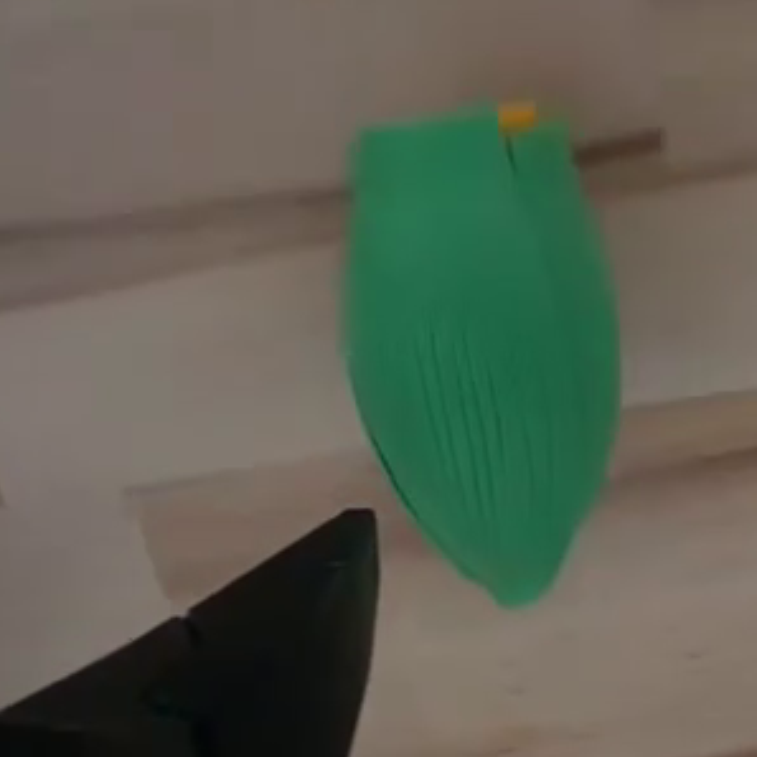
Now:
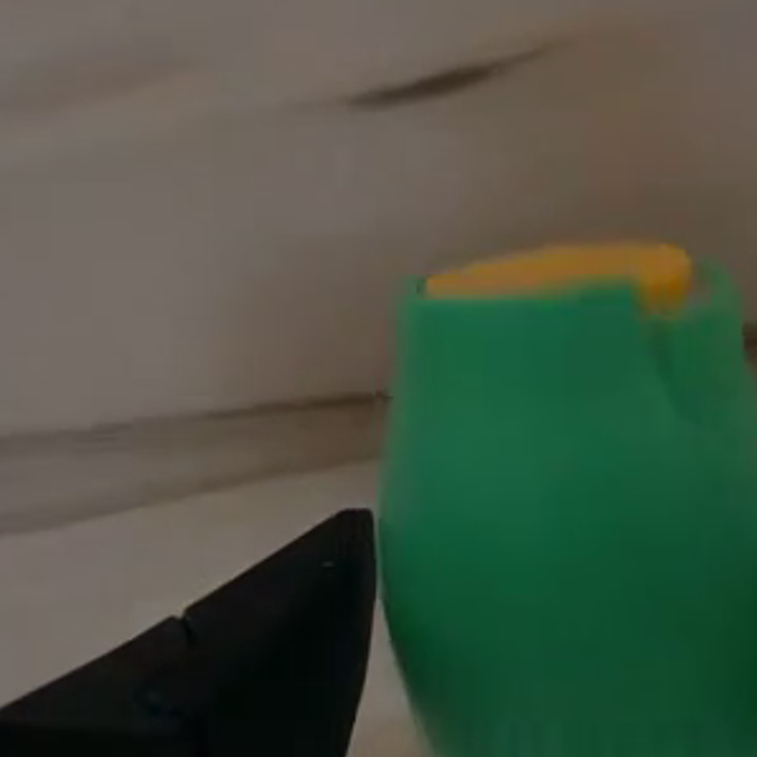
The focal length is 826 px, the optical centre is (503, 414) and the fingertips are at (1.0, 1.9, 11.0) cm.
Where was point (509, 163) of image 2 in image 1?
[423, 27]
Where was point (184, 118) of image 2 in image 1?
out of view
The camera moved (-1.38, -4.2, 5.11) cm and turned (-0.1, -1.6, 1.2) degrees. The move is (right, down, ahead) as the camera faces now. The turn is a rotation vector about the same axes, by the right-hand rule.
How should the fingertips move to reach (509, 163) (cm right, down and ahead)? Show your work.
Same point in image 1: (423, 27)
Lens distortion: small
With the camera's turn undone = (423, 27) rotated by (0.1, 1.6, -1.2) degrees = (438, 28)
Disparity in y = 28 − 163 = -135 px
Pixels from centre = 28 − 414 = -386 px
Depth = (focal length × move down − pixels from centre × move ahead) / disparity = (826 × (-4.2) − (-386) × 5.11) / (-135) = (-3469.2 − (-1972.46)) / (-135) = -1496.74 / (-135) = 11.1 cm
Right of the camera = (x − centre x) × depth / focal length = (509 − 503) × 11.1 / 826 = 0.1 cm
Down from the camera = (y − centre y) × depth / focal length = (163 − 414) × 11.1 / 826 = -3.4 cm
From the fingertips = (right, down, depth) − fingertips = (0.1, -3.4, 11.1) − (1.0, 1.9, 11.0) = (-0.9, -5.3, 0.1) cm
Would closing now pinch that exact spot? no
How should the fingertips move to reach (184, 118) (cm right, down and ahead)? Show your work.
Same point in image 1: out of view, so can't triangulate
Depth ≈ 10.6 cm
Right of the camera = (x − centre x) × depth / focal length = (184 − 503) × 10.6 / 826 = -4.1 cm
Down from the camera = (y − centre y) × depth / focal length = (118 − 414) × 10.6 / 826 = -3.8 cm
From the fingertips = (right, down, depth) − fingertips = (-4.1, -3.8, 10.6) − (1.0, 1.9, 11.0) = (-5.1, -5.7, -0.4) cm
Would closing now pinch that exact spot? no
